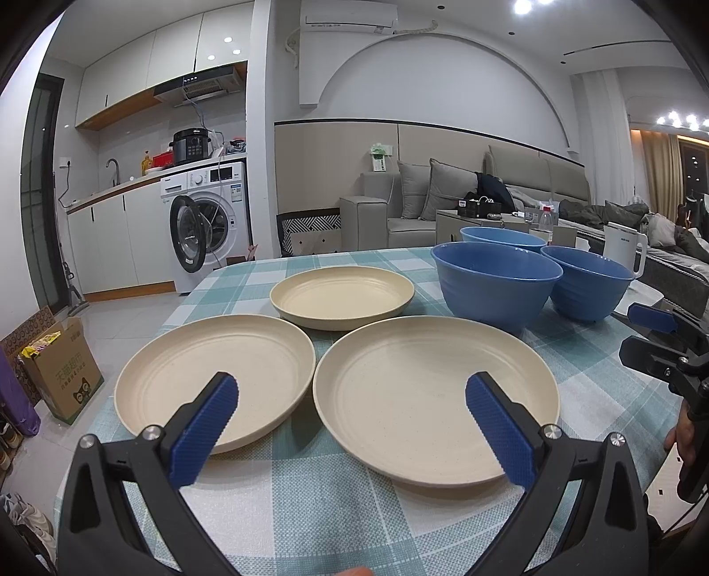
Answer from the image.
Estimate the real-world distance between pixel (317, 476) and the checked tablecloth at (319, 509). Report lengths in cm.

Around 2.5cm, point to point.

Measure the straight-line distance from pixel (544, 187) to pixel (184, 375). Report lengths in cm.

About 324.8cm apart.

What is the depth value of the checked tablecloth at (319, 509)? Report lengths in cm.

11.8cm, roughly.

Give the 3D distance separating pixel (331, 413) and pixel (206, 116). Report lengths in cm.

It's about 253.2cm.

